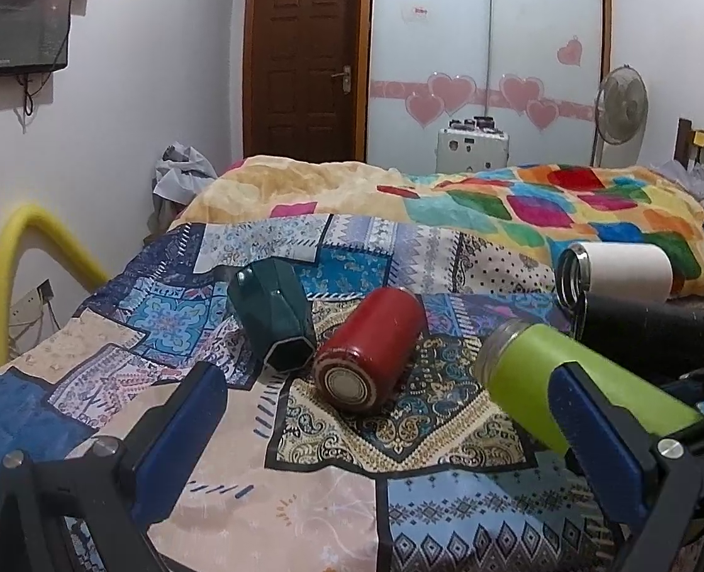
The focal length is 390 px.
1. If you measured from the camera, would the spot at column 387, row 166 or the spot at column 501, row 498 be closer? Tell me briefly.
The closer one is the spot at column 501, row 498.
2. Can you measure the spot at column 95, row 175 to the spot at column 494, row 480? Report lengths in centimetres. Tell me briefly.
Roughly 156.5 cm in a straight line.
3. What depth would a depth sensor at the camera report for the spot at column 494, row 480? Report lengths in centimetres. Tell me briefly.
Approximately 20.9 cm.
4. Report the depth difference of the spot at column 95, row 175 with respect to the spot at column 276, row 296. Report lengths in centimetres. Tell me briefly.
My estimate is 88.8 cm.
